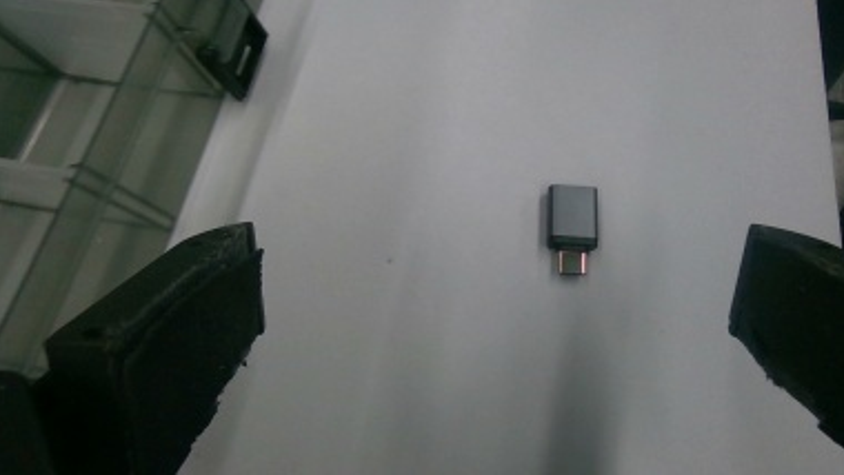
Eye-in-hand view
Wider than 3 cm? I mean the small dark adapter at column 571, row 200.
nope
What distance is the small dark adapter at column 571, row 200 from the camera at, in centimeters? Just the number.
14.3
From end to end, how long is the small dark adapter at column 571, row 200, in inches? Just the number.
1.0
